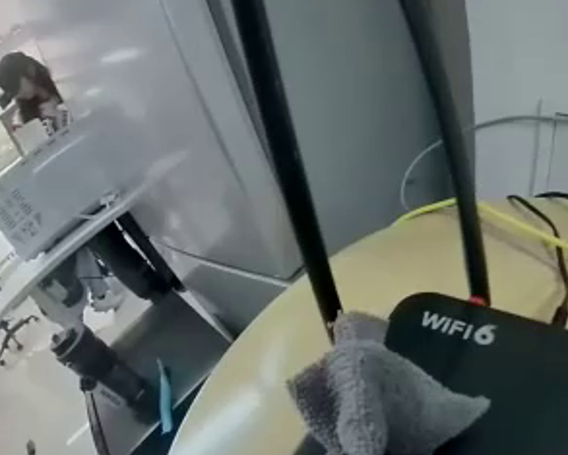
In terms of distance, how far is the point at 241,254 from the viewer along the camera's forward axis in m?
0.390

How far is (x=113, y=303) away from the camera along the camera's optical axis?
2.360 meters

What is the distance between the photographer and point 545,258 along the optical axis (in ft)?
0.612

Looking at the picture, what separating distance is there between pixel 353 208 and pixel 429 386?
1.153 ft

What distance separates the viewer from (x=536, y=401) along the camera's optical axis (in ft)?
0.245

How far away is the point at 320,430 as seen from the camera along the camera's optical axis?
0.096 metres

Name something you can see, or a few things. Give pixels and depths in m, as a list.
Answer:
- grey cloth [363,394]: 0.086 m

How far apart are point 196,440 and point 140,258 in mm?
1904

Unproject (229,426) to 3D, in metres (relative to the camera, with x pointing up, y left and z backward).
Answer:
(-0.133, 0.045, -0.174)

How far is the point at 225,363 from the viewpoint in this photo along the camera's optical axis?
0.228 metres

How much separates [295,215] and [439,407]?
96 mm

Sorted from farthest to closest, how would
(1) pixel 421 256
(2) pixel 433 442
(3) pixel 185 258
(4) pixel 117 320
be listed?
(4) pixel 117 320 → (3) pixel 185 258 → (1) pixel 421 256 → (2) pixel 433 442

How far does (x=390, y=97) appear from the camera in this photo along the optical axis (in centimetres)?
45.2

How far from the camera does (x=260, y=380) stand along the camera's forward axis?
0.198 metres

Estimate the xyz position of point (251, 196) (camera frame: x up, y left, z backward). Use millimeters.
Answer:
(31, 33, -305)

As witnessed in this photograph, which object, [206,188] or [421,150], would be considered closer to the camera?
[206,188]

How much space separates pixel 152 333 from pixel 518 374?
83.1cm

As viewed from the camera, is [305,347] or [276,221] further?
[276,221]
